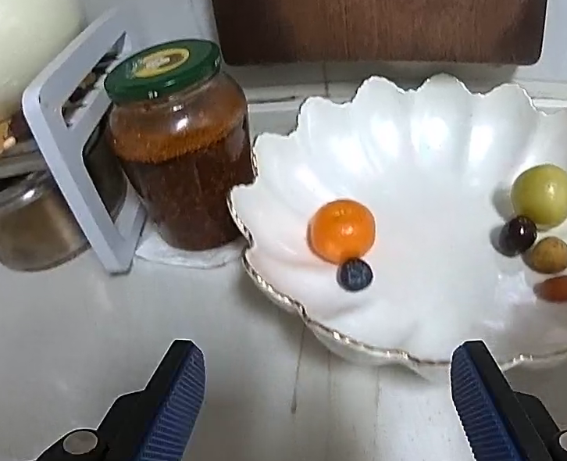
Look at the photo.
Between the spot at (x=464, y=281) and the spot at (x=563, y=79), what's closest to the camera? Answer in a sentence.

That would be the spot at (x=464, y=281).

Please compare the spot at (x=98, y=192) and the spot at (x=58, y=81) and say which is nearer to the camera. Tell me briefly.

Looks like the spot at (x=58, y=81).

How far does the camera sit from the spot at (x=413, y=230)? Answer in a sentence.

It's 13.7 in away.

